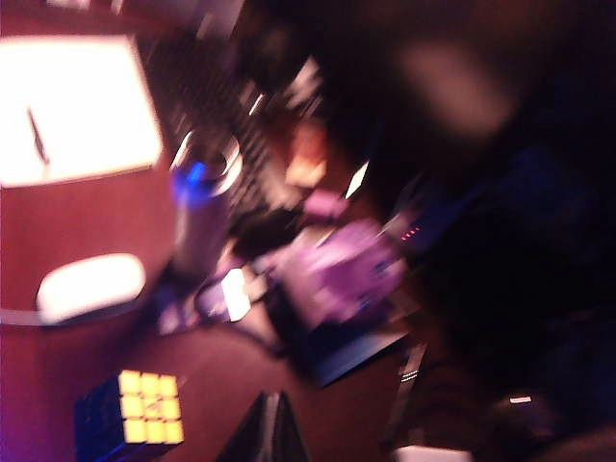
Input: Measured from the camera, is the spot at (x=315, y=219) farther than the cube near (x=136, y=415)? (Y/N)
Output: Y.
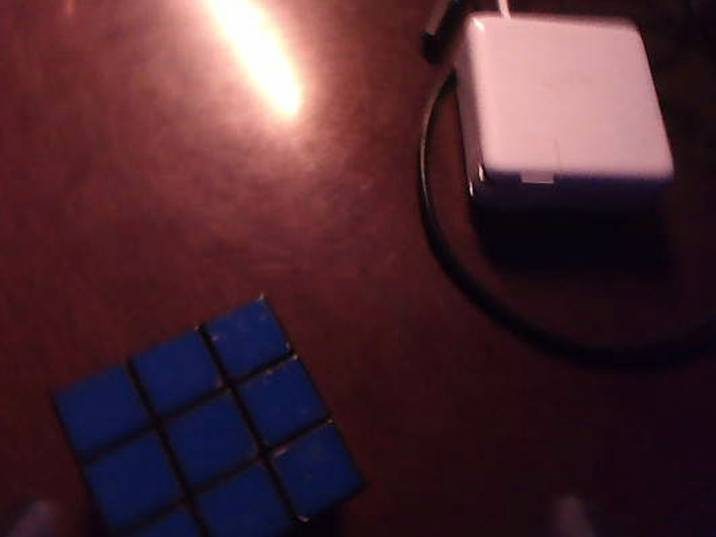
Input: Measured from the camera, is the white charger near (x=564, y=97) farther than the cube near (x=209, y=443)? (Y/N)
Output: Y.
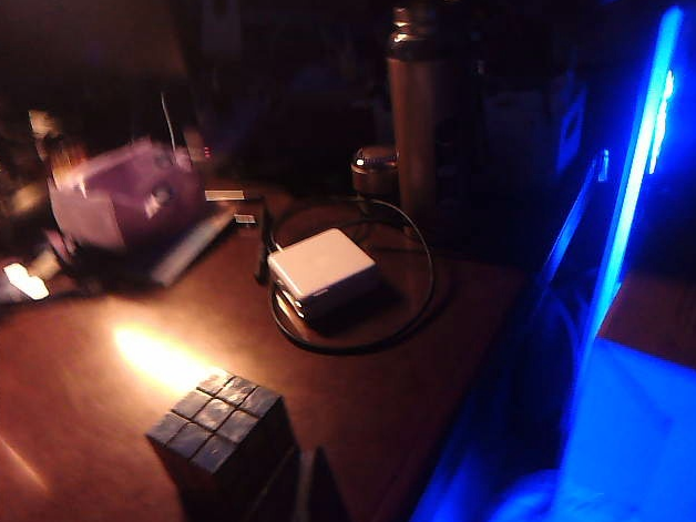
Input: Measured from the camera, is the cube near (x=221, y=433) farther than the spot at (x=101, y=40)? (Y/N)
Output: N.
